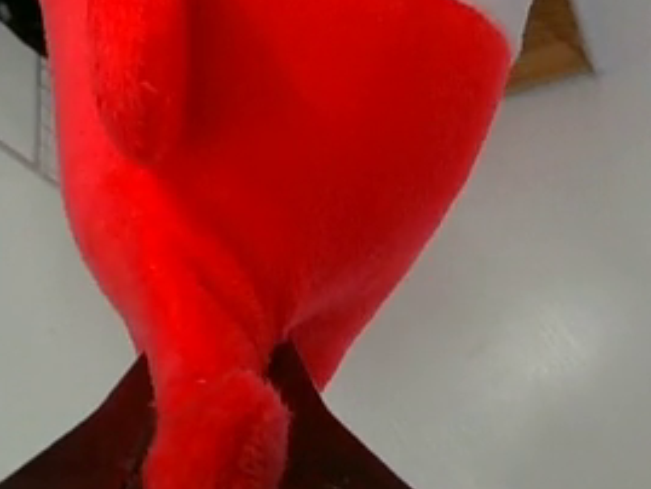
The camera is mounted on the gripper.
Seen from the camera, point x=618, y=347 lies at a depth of 456mm.
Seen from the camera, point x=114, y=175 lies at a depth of 118mm.
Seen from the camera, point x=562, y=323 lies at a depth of 469mm.
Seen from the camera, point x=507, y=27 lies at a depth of 138mm.
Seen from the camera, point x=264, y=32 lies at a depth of 124mm.
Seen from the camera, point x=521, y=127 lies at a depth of 513mm.
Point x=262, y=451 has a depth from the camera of 90mm.
